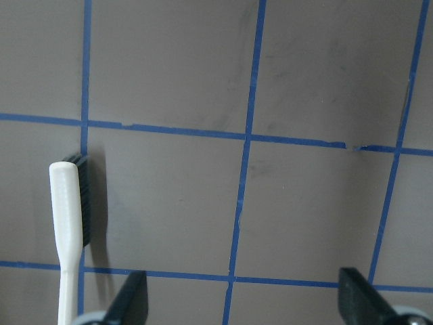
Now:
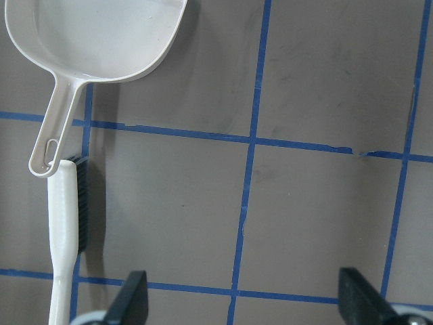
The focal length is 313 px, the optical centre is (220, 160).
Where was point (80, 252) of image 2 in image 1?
[84, 246]
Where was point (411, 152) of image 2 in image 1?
[402, 146]
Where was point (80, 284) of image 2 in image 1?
[86, 274]
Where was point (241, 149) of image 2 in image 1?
[236, 145]
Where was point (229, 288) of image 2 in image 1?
[226, 274]
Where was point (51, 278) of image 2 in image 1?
[58, 270]
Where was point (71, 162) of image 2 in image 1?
[72, 164]
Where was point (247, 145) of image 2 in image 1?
[242, 141]
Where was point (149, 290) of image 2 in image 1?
[151, 279]
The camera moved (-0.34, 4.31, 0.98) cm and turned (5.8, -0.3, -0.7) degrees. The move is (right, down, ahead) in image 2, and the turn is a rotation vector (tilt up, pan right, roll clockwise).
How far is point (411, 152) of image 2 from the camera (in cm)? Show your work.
Match in image 1: (402, 146)
Lens distortion: small
Without the rotation = (402, 146) rotated by (-5.8, 0.3, 0.7) degrees = (404, 180)
Shift in y = 180 - 152 = 28 px
Pixels from centre = 180 - 160 = 20 px
Depth = (focal length * move down - pixels from centre * move ahead) / shift = (313 * 4.31 - 20 * 0.98) / 28 = (1349.03 - 19.6) / 28 = 1329.43 / 28 = 47.5 cm
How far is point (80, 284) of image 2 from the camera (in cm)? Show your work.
Match in image 1: (86, 274)
Lens distortion: small
Without the rotation = (86, 274) rotated by (-5.8, 0.3, 0.7) degrees = (81, 309)
Shift in y = 309 - 284 = 25 px
Pixels from centre = 309 - 160 = 149 px
Depth = (focal length * move down - pixels from centre * move ahead) / shift = (313 * 4.31 - 149 * 0.98) / 25 = (1349.03 - 146.02) / 25 = 1203.01 / 25 = 48.1 cm
